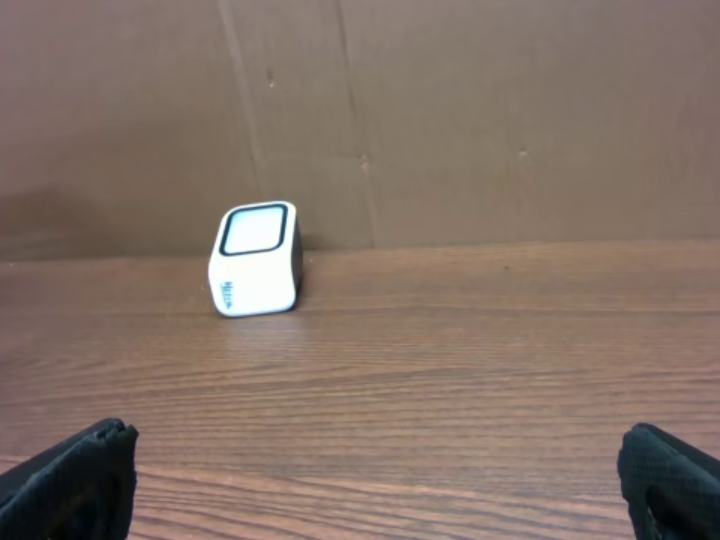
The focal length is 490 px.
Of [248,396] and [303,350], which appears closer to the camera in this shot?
[248,396]

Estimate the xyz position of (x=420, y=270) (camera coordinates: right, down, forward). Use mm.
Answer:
(73, 1, 575)

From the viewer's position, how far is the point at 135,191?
2.372ft

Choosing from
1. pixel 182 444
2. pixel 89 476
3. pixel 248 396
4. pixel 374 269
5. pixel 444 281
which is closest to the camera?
pixel 89 476

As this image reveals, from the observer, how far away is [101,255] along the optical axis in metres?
0.795

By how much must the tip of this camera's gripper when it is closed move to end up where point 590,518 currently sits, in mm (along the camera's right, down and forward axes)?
(124, 105, 170)

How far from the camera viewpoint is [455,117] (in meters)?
0.558

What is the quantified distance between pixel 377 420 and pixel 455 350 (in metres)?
0.102

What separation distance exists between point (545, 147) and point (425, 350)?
28.7 centimetres

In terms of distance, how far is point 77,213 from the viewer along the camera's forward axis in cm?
77.1

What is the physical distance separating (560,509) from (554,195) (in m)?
0.390

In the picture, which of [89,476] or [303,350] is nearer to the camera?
[89,476]

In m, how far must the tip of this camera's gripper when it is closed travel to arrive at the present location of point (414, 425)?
0.271

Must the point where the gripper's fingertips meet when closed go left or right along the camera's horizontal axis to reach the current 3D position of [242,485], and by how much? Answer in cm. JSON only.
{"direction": "left", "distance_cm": 8.3}

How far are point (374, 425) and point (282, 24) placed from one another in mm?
457

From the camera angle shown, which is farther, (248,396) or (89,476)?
(248,396)

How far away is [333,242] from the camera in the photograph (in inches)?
26.48

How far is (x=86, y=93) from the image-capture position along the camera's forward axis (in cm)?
67.4

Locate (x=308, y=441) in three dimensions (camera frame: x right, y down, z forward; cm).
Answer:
(-3.7, 12.4, 35.5)

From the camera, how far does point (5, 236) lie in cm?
83.1

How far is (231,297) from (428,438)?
10.95 inches

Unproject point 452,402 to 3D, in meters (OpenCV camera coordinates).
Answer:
(0.071, 0.101, 0.366)

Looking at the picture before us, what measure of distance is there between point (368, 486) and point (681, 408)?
0.727 feet

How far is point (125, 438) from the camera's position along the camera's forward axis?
3.65 inches

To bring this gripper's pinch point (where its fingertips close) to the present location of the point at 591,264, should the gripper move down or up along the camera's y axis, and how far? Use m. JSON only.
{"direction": "up", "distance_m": 0.040}

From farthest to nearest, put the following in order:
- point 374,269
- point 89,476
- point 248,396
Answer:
1. point 374,269
2. point 248,396
3. point 89,476

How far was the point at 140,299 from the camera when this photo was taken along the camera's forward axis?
62.3cm
